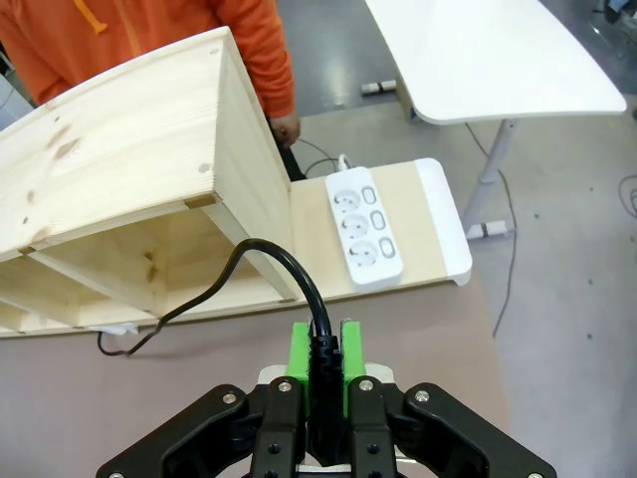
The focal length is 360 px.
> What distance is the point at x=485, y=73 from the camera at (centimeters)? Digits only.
69.6
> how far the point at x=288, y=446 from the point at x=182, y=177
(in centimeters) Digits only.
20.4
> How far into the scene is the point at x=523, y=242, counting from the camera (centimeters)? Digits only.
141.6
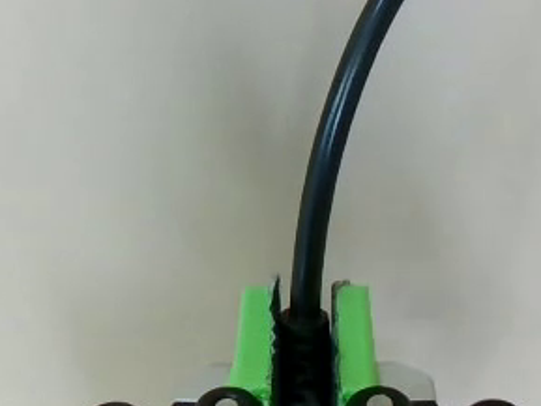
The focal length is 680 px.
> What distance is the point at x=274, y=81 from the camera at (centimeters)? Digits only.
19.6
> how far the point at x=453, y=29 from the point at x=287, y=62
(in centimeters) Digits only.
5.1
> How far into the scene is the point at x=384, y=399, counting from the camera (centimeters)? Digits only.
10.7
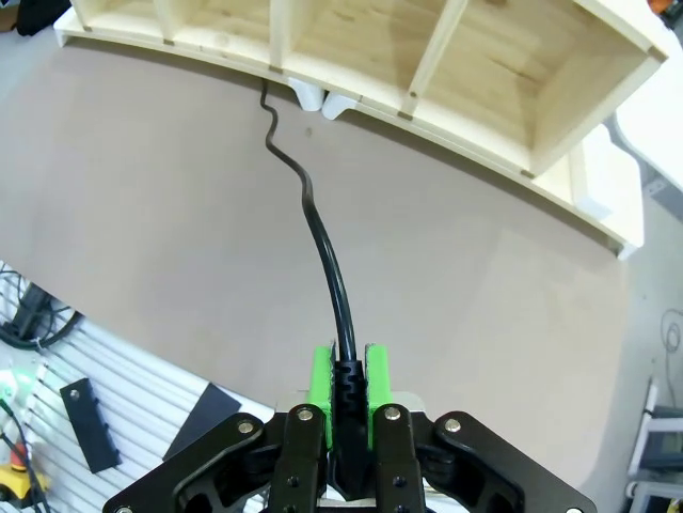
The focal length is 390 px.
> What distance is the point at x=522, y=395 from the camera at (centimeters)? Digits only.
46.5
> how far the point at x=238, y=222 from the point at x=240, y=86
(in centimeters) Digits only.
23.1
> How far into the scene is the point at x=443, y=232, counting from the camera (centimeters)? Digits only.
51.4
